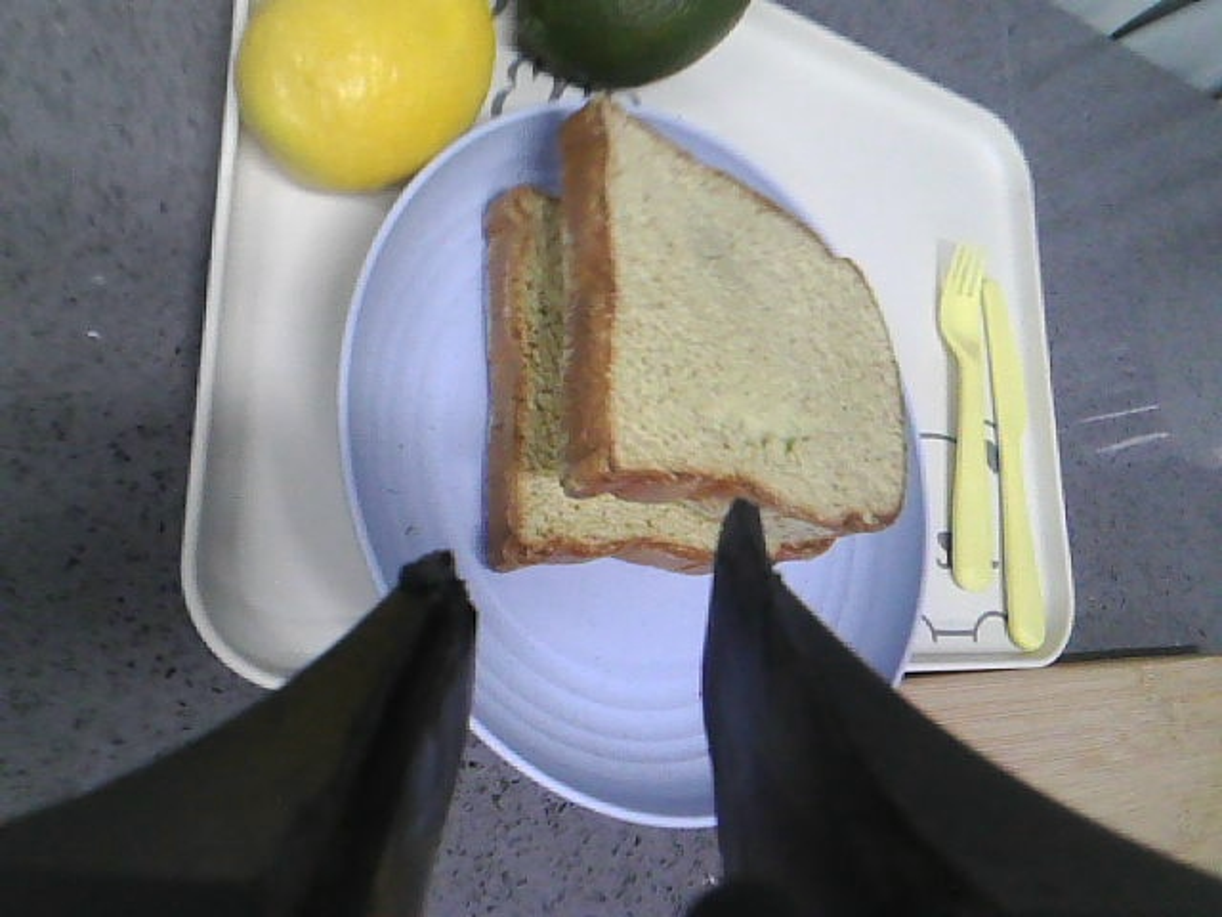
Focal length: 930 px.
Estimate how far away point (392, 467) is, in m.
0.252
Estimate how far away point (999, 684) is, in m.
0.394
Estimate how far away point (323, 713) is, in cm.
8.0
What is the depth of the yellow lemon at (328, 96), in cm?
25.0
